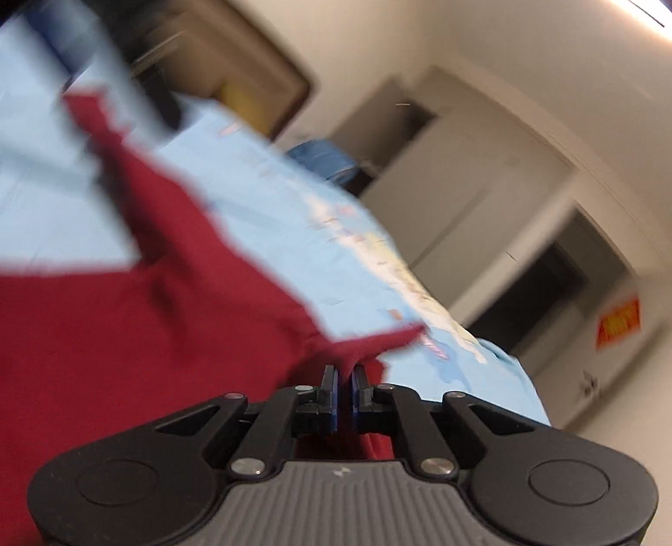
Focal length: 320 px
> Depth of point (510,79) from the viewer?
The camera is 2.326 m from point (510,79).
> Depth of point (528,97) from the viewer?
The camera is 2.331 m from point (528,97).
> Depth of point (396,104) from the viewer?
The camera is 3.012 m from point (396,104).
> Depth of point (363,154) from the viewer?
The camera is 3.283 m from point (363,154).
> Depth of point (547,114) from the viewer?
The camera is 2.288 m from point (547,114).
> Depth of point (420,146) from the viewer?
The camera is 2.738 m from point (420,146).
